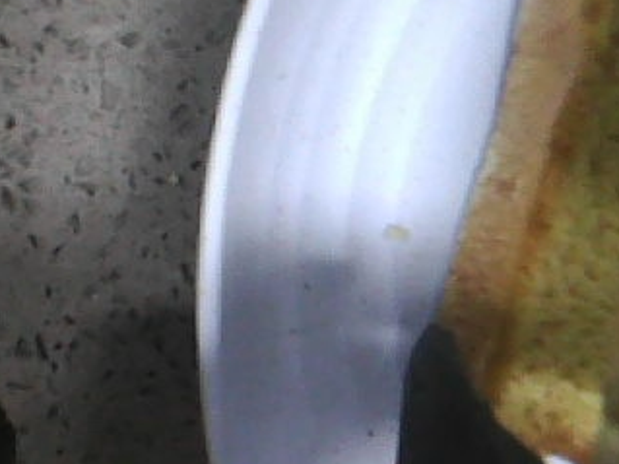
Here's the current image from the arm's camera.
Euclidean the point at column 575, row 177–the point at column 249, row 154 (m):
0.05
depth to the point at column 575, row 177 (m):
0.14
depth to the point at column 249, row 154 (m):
0.13
